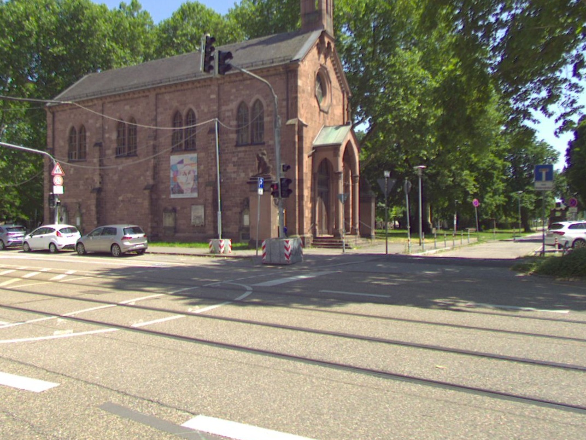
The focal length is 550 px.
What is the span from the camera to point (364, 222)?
135 ft

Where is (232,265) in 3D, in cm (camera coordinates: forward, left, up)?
(2154, 241, -176)

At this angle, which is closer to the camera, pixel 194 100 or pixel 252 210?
pixel 252 210

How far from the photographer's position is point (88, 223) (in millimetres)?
35373

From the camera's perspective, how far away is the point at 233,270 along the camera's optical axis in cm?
1866

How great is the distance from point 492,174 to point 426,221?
49.6 ft

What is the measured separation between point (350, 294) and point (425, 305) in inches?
74.4

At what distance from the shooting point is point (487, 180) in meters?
57.6

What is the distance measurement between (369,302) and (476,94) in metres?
14.0

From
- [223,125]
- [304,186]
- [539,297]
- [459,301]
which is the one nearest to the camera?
[459,301]

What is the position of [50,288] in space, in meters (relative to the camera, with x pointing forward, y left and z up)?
(12.08, 5.63, -1.56)

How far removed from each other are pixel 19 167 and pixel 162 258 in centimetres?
3893

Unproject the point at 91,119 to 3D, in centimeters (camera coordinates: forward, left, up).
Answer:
(3528, 1363, 661)

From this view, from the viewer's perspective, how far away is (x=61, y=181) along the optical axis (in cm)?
3032

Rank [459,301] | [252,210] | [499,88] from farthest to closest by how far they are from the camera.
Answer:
1. [252,210]
2. [499,88]
3. [459,301]

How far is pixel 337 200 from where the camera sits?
30.7 metres

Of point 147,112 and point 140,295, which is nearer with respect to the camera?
point 140,295

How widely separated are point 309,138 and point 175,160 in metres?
8.18

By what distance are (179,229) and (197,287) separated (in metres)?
20.1

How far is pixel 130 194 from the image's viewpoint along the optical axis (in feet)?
111

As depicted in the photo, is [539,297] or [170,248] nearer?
[539,297]

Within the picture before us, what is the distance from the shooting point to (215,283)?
13339mm

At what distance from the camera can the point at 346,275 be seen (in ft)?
54.5
